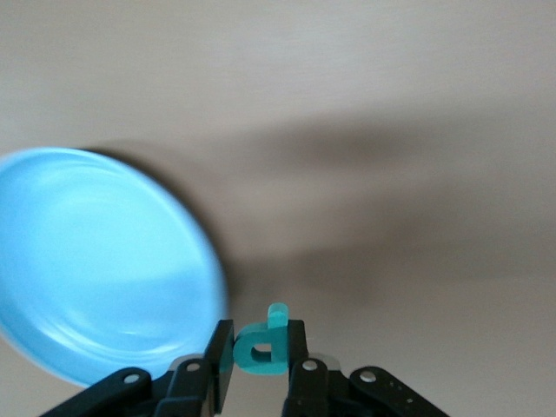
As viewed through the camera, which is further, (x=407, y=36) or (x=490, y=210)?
(x=490, y=210)

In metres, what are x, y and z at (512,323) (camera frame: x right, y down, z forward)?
(0.154, 0.074, 0.222)

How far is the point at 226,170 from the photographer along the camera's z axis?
0.219m

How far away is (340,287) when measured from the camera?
0.234 m

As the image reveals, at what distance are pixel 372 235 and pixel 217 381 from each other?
0.134 metres

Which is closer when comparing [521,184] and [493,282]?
[521,184]

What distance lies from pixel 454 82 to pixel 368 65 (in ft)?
0.155

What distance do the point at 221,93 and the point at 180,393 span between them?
0.164 m

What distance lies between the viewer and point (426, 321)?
0.232 meters

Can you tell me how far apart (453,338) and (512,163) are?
0.124 meters

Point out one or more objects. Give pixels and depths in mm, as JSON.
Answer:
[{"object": "blue plate", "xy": [96, 260], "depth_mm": 255}]

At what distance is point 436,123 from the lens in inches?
7.49

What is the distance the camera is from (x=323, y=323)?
0.245 m

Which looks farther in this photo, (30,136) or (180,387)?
(30,136)

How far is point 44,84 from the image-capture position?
221 mm

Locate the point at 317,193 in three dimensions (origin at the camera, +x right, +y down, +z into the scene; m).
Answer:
(0.023, -0.012, 0.215)

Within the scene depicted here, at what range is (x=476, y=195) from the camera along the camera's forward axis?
0.654ft

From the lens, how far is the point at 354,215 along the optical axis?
0.708 feet
